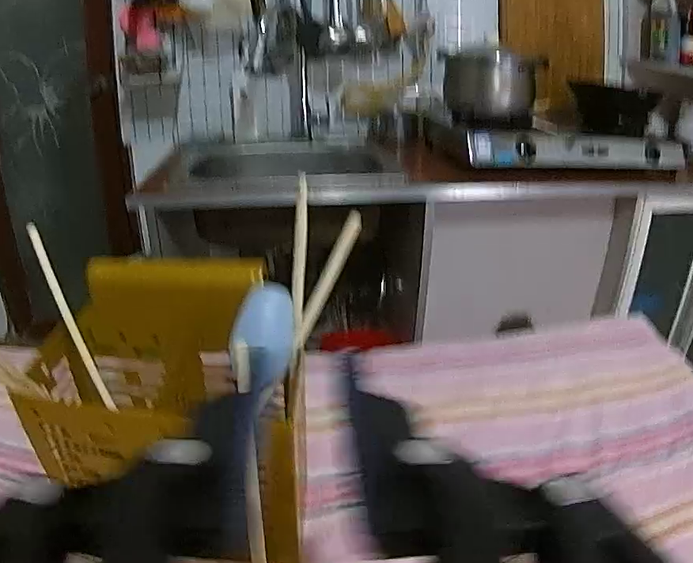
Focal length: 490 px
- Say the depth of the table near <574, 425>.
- Looks like 35 centimetres.
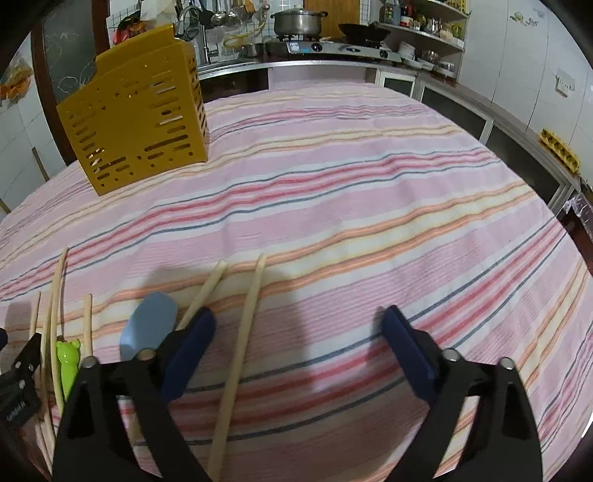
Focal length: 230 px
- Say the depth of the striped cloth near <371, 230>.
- Looks like 15 centimetres.
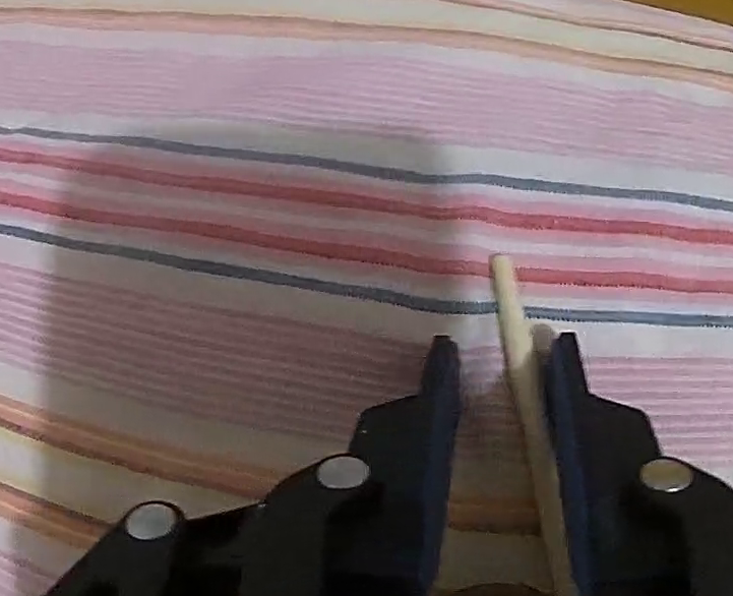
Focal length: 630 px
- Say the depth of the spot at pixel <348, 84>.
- Looks like 15 centimetres.
